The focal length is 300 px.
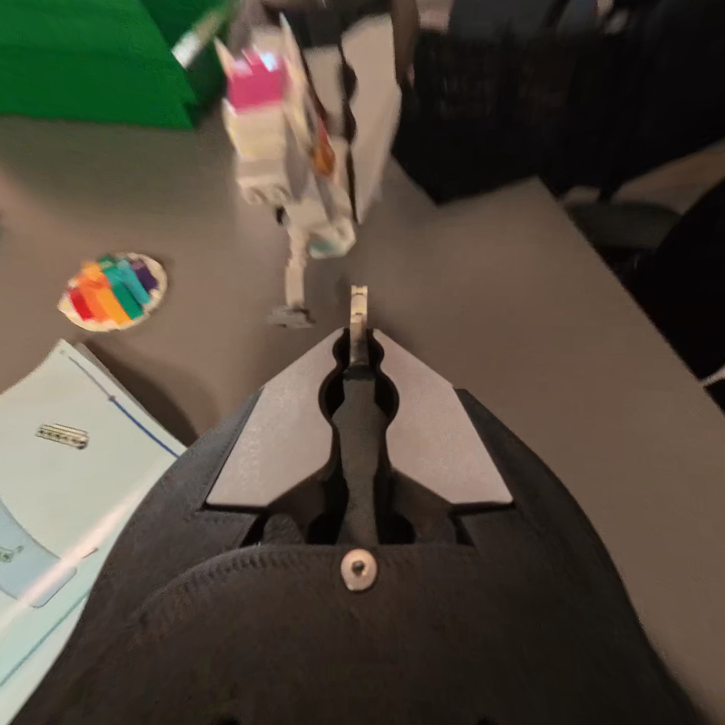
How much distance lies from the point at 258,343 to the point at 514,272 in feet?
0.61

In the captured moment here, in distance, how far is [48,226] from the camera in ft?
0.77

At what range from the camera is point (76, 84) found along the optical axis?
0.27 meters

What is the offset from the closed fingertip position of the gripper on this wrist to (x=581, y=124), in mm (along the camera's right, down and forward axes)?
(160, -159, 70)

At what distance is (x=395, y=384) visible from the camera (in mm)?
99

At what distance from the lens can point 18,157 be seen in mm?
272

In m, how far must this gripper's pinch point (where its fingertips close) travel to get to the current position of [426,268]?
0.10

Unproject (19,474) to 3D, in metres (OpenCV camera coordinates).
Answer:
(-0.156, 0.051, 0.138)

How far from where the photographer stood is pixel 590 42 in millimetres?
204

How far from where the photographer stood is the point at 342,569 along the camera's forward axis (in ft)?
0.17

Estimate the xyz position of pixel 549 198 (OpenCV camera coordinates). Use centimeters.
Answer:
(14.9, -13.1, 24.3)

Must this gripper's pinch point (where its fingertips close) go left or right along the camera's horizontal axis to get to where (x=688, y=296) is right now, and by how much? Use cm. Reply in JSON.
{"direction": "right", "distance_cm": 22.4}

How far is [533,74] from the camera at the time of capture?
8.48 inches

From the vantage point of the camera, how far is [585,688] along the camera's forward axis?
39 mm

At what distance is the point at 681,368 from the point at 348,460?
0.21 m

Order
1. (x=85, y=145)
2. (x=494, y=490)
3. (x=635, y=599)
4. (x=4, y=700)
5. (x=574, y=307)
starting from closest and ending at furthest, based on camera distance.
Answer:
1. (x=494, y=490)
2. (x=4, y=700)
3. (x=635, y=599)
4. (x=574, y=307)
5. (x=85, y=145)

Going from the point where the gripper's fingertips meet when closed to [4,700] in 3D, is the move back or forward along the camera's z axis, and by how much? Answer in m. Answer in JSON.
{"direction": "back", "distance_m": 0.043}

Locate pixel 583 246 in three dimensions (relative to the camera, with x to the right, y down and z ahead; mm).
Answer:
(171, -90, 235)

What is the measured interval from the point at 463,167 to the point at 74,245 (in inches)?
12.11

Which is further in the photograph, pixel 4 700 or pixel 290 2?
pixel 290 2

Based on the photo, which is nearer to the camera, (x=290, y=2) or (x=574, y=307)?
(x=290, y=2)

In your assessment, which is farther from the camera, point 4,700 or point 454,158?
point 454,158

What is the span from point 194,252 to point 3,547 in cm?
18.8

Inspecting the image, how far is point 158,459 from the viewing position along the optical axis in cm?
14.6

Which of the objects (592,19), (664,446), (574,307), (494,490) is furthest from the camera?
(592,19)

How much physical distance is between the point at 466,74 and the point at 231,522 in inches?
12.33

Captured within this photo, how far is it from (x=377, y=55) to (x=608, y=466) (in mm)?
239
